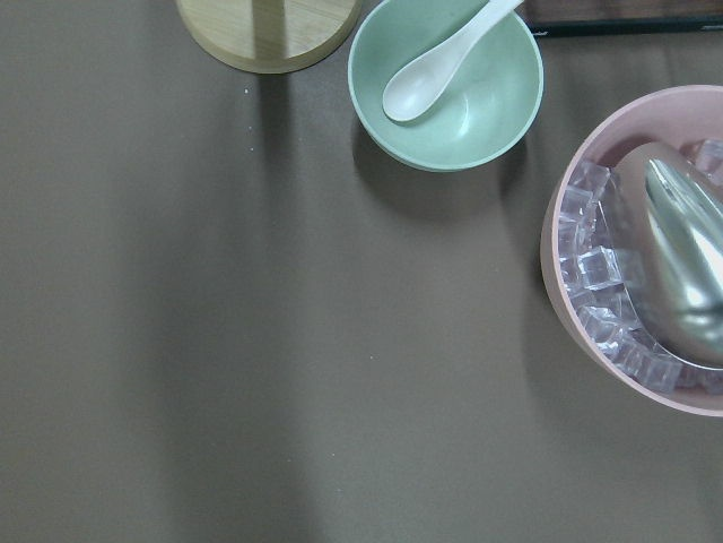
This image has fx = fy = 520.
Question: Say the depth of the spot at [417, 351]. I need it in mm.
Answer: 389 millimeters

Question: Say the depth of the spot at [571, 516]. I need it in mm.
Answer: 377 millimeters

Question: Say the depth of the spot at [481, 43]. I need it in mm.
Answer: 387 millimeters

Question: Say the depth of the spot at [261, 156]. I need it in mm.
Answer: 403 millimeters

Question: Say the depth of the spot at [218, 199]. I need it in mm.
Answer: 398 millimeters

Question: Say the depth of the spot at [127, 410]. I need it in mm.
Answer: 378 millimeters

